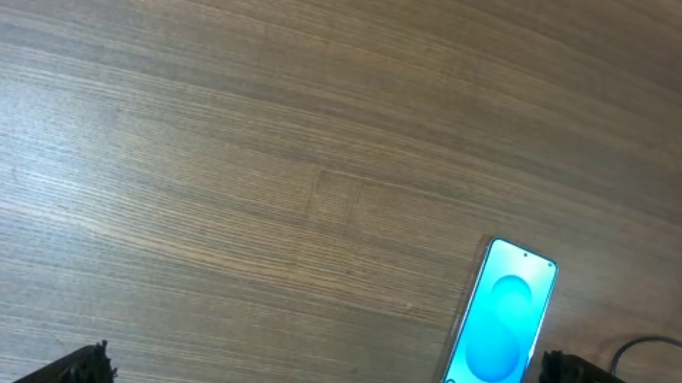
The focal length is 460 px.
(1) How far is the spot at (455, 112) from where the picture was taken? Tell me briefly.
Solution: In camera coordinates, the spot at (455, 112) has a depth of 42.2 cm.
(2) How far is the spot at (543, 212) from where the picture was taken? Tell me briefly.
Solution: In camera coordinates, the spot at (543, 212) has a depth of 42.7 cm.
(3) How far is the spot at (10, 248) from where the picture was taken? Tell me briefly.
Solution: In camera coordinates, the spot at (10, 248) has a depth of 33.3 cm.
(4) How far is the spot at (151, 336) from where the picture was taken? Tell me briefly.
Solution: In camera coordinates, the spot at (151, 336) has a depth of 34.4 cm.
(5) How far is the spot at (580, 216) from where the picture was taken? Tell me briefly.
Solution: In camera coordinates, the spot at (580, 216) has a depth of 43.5 cm.
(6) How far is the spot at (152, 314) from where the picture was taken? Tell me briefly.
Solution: In camera coordinates, the spot at (152, 314) has a depth of 34.7 cm.
